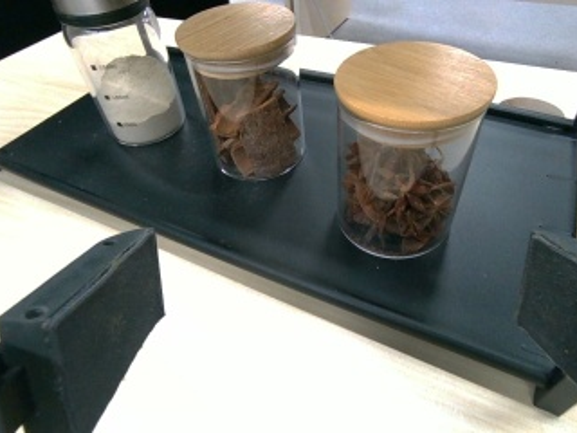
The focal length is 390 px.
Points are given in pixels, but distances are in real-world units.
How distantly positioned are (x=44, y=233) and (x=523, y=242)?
0.29 meters

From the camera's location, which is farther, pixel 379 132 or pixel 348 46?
pixel 348 46

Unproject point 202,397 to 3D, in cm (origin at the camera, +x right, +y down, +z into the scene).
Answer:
(-3.8, 8.1, 17.6)

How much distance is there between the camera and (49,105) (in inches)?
14.74

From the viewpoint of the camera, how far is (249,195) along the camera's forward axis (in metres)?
0.25

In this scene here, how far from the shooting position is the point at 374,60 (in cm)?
18.0

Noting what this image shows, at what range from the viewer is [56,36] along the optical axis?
19.37 inches

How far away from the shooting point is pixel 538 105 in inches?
12.29

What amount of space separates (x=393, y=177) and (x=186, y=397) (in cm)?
13.5

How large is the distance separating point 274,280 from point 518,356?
0.12 metres

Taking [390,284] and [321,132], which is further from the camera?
[321,132]

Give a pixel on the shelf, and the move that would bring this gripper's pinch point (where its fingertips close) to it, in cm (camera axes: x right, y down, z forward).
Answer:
[505, 269], offset (9.9, 2.1, 8.4)

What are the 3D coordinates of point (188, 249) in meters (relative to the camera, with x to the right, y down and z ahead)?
(-0.059, 0.020, 0.236)

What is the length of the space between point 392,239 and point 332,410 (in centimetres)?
8.5

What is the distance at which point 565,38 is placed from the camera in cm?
176.1

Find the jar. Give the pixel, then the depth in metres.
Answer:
(412,143), 0.154 metres

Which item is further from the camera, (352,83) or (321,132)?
(321,132)

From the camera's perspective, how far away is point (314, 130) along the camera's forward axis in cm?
29.3

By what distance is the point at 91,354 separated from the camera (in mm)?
67
